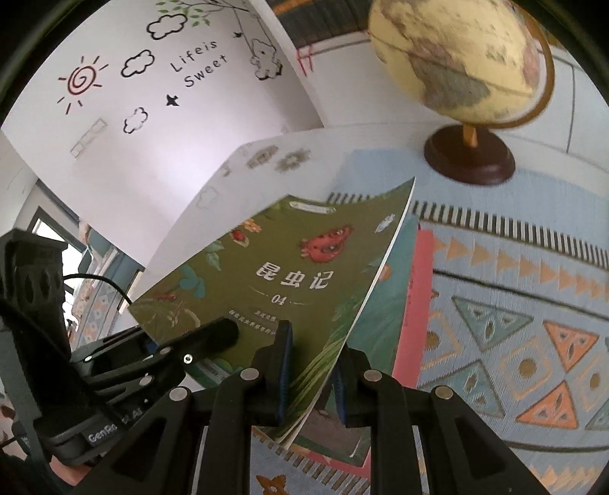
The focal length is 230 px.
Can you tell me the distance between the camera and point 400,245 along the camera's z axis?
0.664 feet

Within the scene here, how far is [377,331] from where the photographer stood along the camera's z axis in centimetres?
17.1

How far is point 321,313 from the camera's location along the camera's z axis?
0.446ft

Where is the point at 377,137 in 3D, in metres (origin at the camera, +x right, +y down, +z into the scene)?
(0.119, -0.226, 0.344)

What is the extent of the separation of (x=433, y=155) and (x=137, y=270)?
149.7cm

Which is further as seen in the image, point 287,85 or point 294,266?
point 287,85

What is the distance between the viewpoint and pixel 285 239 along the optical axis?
0.670 feet

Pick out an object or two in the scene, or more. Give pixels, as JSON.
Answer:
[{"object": "woven mat", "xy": [514, 305]}]

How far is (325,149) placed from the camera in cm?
38.6

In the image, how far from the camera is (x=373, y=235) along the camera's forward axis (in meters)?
0.158

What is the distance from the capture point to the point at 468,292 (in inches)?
6.80

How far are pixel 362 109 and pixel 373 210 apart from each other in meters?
0.314

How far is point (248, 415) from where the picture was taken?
0.063 metres

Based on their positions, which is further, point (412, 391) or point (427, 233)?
point (427, 233)

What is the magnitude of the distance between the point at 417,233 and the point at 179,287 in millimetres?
215

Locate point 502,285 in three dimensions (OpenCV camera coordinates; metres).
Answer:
(0.178, 0.014, 0.158)

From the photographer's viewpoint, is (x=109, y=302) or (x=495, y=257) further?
(x=109, y=302)

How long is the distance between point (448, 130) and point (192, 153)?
1.405m
